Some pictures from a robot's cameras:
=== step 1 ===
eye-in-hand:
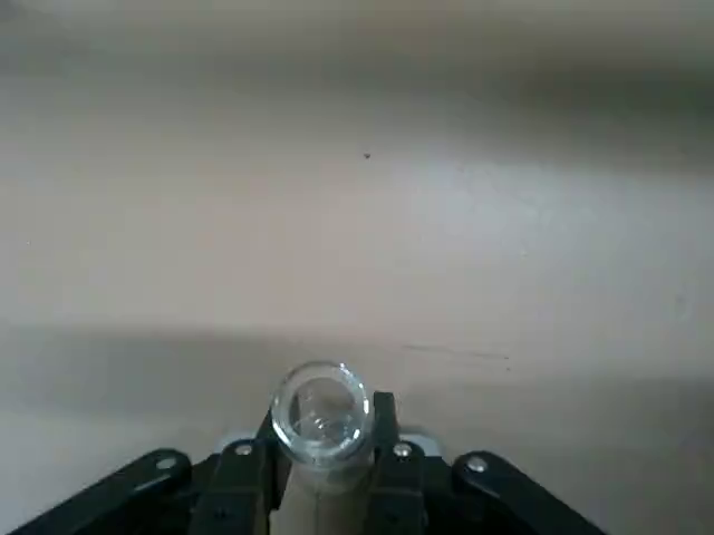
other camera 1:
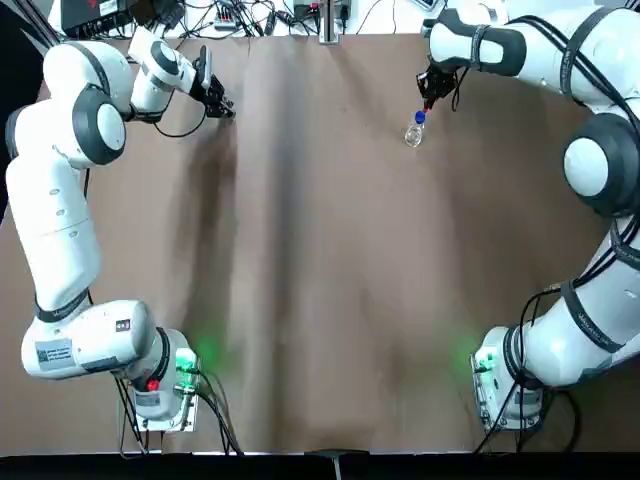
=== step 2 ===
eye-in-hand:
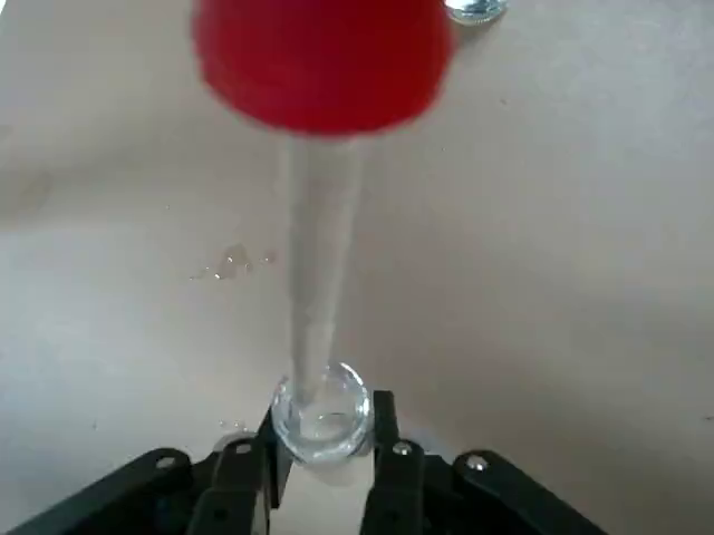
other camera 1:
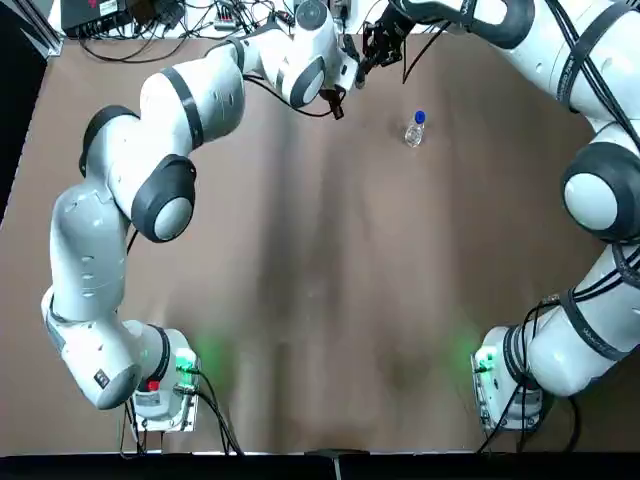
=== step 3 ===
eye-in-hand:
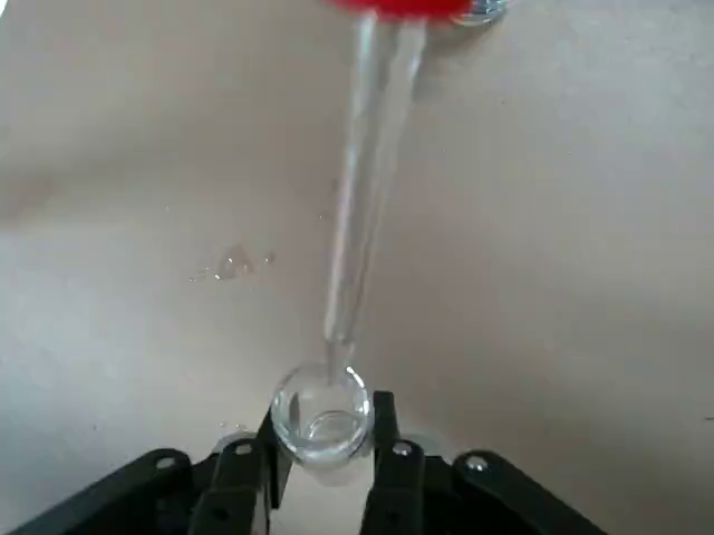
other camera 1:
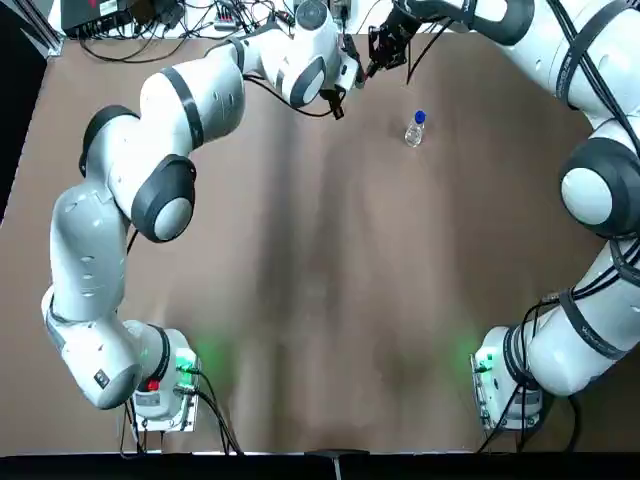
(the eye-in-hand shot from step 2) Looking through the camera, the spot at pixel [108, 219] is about 35.5cm away.
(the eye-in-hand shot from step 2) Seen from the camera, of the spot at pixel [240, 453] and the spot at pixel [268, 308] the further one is the spot at pixel [268, 308].
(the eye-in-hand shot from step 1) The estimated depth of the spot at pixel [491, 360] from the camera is 18.5cm.
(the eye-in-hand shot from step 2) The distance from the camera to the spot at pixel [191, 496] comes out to 8.3cm.
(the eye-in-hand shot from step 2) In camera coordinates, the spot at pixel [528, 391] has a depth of 29.9cm.
